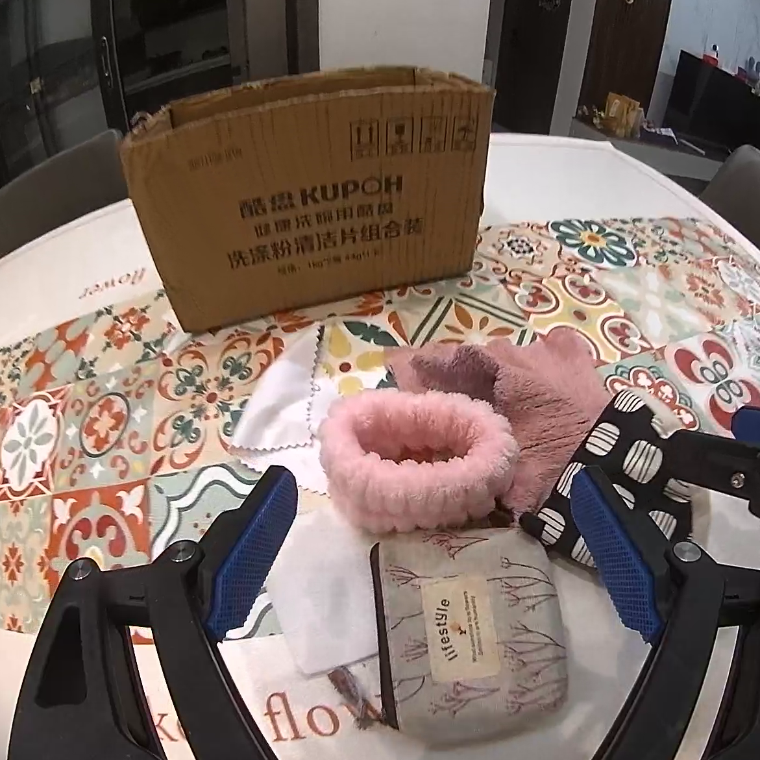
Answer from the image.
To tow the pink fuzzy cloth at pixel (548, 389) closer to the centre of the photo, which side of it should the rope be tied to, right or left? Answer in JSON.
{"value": "left"}
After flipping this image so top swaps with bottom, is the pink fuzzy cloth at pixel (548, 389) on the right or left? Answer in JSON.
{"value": "right"}
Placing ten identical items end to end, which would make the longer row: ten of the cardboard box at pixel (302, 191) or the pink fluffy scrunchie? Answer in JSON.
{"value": "the cardboard box"}
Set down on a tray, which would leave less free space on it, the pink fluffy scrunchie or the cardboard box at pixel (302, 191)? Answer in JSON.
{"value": "the cardboard box"}
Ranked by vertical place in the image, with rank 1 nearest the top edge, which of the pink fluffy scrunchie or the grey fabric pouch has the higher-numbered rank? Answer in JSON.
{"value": "the grey fabric pouch"}
